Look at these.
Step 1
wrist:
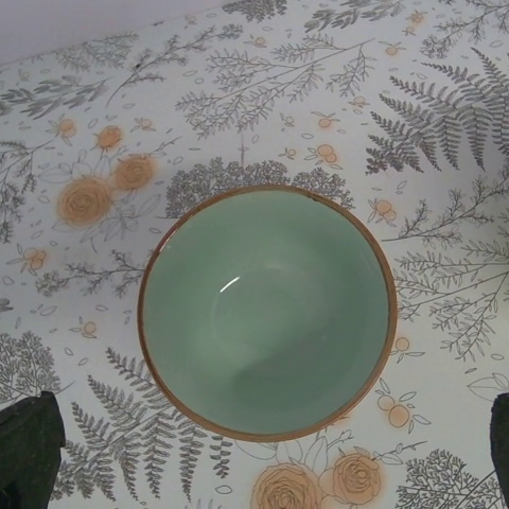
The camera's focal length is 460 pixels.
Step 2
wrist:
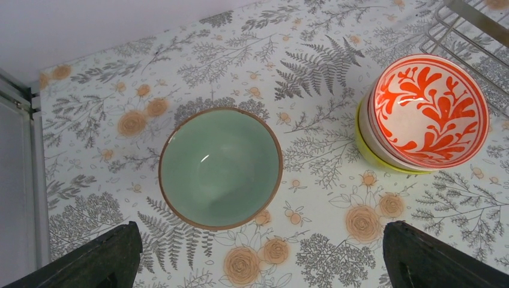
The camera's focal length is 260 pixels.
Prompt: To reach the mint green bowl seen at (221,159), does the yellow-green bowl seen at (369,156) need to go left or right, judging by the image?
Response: Left

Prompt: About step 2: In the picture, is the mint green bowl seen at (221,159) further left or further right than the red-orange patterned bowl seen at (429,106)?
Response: Left

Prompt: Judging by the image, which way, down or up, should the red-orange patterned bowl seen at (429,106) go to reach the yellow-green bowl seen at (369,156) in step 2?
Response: Down

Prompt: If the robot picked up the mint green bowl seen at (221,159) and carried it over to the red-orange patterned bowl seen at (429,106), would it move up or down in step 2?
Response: Up

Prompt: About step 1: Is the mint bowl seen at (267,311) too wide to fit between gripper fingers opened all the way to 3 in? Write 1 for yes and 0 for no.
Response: 1

